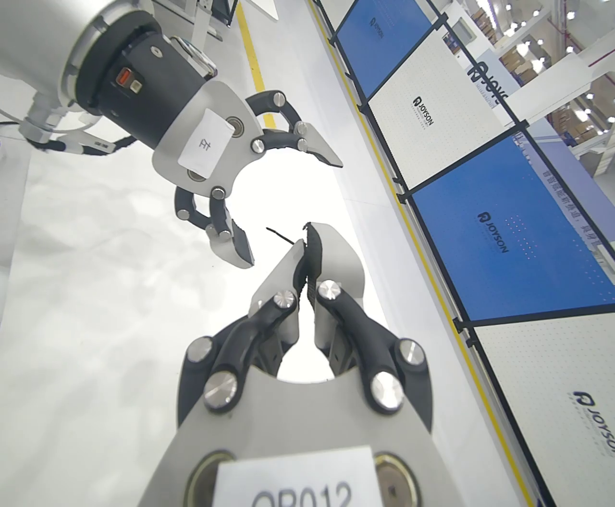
To tow the thin black strip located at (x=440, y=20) toward the nearer side edge of the picture, do you pull it right? Yes.
Should the camera pan left to bring the thin black strip to the centre of the shot? No.
